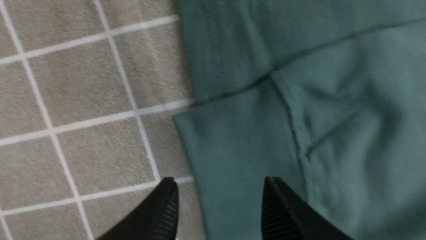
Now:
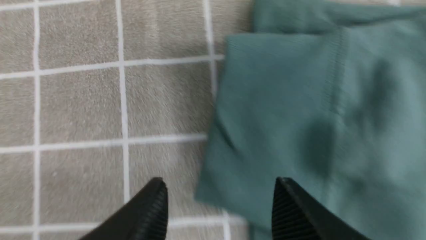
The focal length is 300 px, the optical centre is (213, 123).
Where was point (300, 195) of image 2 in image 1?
on the gripper
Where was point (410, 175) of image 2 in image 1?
out of view
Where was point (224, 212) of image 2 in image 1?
out of view
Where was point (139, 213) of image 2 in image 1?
on the gripper
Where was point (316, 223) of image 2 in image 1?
on the gripper
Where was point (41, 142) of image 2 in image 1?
out of view
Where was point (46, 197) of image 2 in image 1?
out of view
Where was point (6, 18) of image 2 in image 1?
out of view
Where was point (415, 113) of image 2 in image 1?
out of view
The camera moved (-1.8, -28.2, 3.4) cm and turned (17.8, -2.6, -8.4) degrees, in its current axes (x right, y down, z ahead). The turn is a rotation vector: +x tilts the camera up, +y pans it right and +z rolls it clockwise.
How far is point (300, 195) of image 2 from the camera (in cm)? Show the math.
Match in image 1: it moves with the camera, so can't triangulate
Estimated depth: about 9.8 cm
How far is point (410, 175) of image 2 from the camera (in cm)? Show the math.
Match in image 1: out of view, so can't triangulate
Estimated depth: about 13.8 cm
